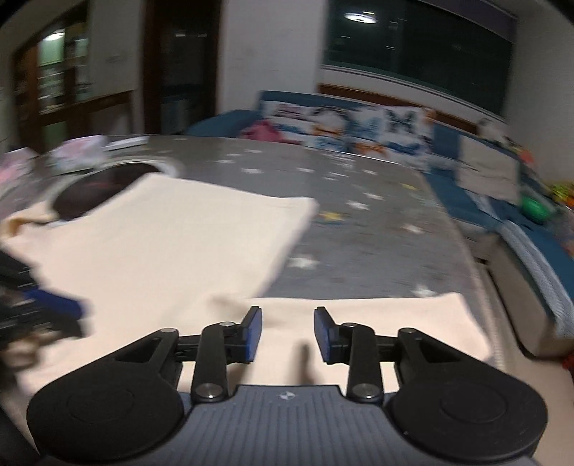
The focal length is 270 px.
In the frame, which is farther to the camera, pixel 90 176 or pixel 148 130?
pixel 148 130

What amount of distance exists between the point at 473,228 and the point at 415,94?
145.2 cm

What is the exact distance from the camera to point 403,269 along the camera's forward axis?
26.5cm

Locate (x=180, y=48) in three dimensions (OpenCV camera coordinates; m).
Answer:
(-1.586, -3.000, 2.919)

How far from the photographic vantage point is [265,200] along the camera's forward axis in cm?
34.2

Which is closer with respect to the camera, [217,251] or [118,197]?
[217,251]

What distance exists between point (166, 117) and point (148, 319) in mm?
3270

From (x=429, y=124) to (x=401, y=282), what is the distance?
70.48 inches

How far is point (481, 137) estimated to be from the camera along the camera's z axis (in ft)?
5.264

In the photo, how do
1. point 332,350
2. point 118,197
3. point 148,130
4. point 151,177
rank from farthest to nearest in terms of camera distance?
1. point 148,130
2. point 151,177
3. point 118,197
4. point 332,350

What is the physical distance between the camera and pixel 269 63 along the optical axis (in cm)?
168.6

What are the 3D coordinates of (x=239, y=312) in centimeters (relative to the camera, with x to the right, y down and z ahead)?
(-3.5, 4.7, 19.1)

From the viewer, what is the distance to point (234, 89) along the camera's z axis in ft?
6.035

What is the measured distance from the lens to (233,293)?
21.1 centimetres

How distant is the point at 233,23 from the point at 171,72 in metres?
2.105

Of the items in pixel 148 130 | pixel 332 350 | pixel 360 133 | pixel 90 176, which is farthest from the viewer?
pixel 148 130

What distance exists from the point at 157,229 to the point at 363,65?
2.680 m

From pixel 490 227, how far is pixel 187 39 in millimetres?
4389

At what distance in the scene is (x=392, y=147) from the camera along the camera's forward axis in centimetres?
161.6

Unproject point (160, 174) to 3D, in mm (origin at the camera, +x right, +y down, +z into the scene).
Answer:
(-211, -124, 399)

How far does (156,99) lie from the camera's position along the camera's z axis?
2101 millimetres

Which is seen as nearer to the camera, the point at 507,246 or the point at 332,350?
the point at 332,350

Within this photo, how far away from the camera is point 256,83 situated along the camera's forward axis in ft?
5.887
